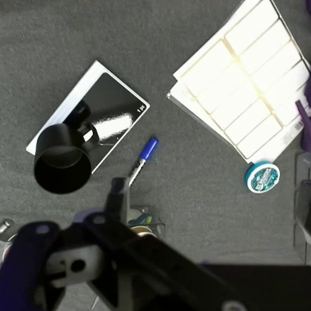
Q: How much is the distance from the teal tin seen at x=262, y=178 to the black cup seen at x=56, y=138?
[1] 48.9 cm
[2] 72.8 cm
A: 1
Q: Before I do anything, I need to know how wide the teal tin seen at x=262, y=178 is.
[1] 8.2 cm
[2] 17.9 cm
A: 1
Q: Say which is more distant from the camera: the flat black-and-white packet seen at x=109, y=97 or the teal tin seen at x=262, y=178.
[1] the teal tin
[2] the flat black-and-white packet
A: 1
